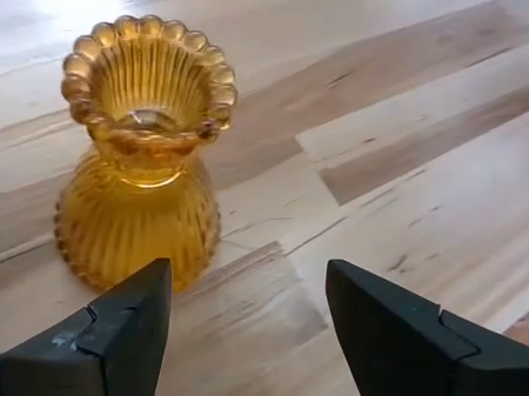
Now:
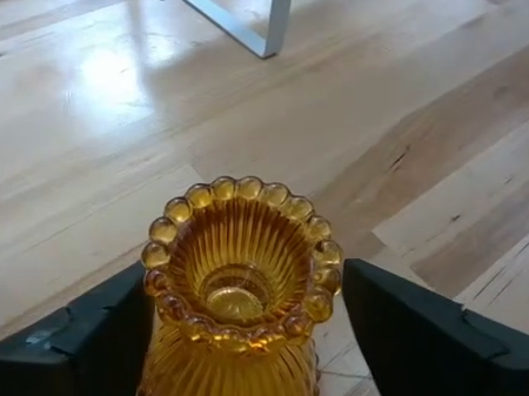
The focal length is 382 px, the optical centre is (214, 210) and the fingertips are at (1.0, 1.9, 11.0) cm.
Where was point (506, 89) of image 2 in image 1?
[450, 39]
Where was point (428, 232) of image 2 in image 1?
[342, 147]
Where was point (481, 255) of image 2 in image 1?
[379, 174]
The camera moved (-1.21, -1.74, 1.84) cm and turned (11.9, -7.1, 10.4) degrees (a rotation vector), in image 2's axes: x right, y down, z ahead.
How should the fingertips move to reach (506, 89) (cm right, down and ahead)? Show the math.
In image 1: (450, 39)
Lens distortion: small
With the camera's turn undone = (450, 39) rotated by (-11.9, 7.1, -10.4) degrees = (469, 75)
Parallax in x = 469 - 506 = -37 px
Pixels from centre = 469 - 214 = 255 px
Depth = (focal length * move right - pixels from centre * move ahead) / parallax = (382 * (-1.21) - 255 * 1.84) / (-37) = (-462.22 - 469.2) / (-37) = -931.42 / (-37) = 25.2 cm
Right of the camera: about 19.5 cm
Down from the camera: about -8.1 cm
Offset = (right, down, depth) - fingertips = (19.5, -8.1, 25.2) - (1.0, 1.9, 11.0) = (18.5, -10.0, 14.2) cm
Between the fingers? no
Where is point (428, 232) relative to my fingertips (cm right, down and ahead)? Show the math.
In image 1: (342, 147)
Lens distortion: small
With the camera's turn undone = (342, 147) rotated by (-11.9, 7.1, -10.4) degrees = (387, 198)
Parallax in x = 387 - 428 = -41 px
Pixels from centre = 387 - 214 = 173 px
Depth = (focal length * move right - pixels from centre * move ahead) / parallax = (382 * (-1.21) - 173 * 1.84) / (-41) = (-462.22 - 318.32) / (-41) = -780.54 / (-41) = 19.0 cm
Right of the camera: about 10.8 cm
Down from the camera: about 1.1 cm
Offset = (right, down, depth) - fingertips = (10.8, 1.1, 19.0) - (1.0, 1.9, 11.0) = (9.8, -0.8, 8.0) cm
Between the fingers? no
